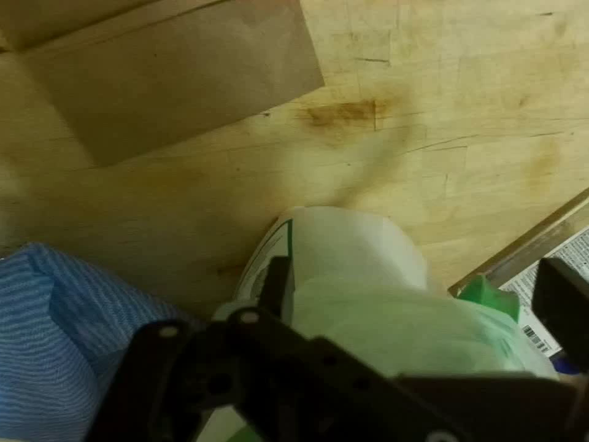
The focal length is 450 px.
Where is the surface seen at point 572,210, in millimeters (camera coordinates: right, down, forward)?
(245, -9, 379)

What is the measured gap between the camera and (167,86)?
0.302m

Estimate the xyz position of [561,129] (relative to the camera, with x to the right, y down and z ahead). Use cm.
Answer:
(21.2, -7.3, 34.4)

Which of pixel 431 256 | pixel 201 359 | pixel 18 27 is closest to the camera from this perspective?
pixel 201 359

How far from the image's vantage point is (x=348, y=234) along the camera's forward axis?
302mm

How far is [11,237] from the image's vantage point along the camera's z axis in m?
0.352

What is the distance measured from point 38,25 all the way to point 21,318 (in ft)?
0.588

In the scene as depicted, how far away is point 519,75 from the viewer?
31.8cm

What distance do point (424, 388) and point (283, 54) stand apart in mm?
254

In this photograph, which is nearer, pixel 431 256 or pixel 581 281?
pixel 581 281

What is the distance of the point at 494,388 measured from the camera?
3.50 inches

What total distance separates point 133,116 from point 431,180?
227 mm

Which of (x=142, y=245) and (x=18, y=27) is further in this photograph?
(x=142, y=245)

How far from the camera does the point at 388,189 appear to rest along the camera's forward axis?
1.180 feet

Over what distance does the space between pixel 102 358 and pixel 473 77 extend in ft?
1.181

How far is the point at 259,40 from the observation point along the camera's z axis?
0.291 meters

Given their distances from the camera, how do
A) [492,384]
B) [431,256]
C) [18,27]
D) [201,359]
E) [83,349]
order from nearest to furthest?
[492,384], [201,359], [18,27], [83,349], [431,256]

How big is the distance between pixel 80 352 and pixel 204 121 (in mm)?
198

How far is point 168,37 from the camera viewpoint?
0.938 feet

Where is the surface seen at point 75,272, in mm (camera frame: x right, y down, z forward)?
(-150, 35, 322)

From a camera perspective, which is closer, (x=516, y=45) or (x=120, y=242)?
(x=516, y=45)

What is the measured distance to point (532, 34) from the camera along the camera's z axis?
30.2 cm

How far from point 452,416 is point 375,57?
0.267 m
